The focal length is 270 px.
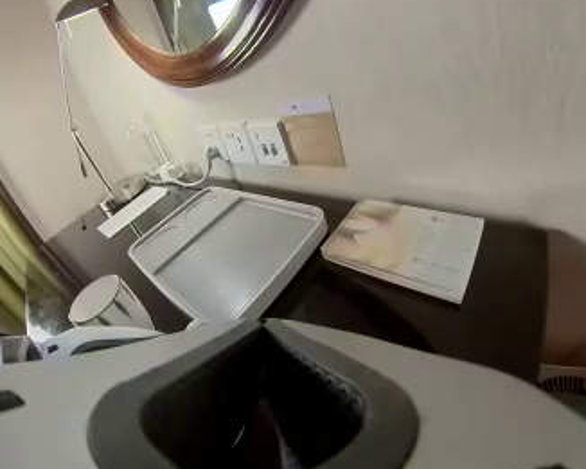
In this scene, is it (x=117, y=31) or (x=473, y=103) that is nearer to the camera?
(x=473, y=103)

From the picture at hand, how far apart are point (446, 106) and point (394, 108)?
64 mm

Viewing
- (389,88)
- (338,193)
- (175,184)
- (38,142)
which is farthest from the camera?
(38,142)

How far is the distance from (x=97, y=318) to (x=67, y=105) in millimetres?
692

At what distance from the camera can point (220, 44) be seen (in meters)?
0.360

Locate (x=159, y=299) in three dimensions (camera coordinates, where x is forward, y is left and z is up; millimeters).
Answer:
(387, 200, -104)

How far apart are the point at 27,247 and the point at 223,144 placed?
131.0 centimetres

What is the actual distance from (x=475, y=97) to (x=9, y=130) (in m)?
1.652

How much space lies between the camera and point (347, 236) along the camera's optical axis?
1.184 ft

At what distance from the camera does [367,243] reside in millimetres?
341

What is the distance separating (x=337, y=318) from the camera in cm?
29.3

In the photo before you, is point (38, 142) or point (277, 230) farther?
point (38, 142)

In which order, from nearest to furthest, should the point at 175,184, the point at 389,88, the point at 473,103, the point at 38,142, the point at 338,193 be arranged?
1. the point at 473,103
2. the point at 389,88
3. the point at 338,193
4. the point at 175,184
5. the point at 38,142

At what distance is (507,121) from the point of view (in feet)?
0.774

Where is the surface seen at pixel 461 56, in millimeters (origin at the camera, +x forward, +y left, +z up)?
(221, -180, 173)

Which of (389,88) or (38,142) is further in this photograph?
(38,142)

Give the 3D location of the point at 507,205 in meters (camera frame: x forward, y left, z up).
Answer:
(0.295, -0.266, 0.025)

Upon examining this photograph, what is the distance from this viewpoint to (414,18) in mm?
219

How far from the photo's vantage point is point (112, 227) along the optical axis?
63.2cm

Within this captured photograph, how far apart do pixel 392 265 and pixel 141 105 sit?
2.805ft

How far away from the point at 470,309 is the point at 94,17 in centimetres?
116.9

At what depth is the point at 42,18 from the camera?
2.374 feet

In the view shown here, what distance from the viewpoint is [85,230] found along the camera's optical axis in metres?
0.673
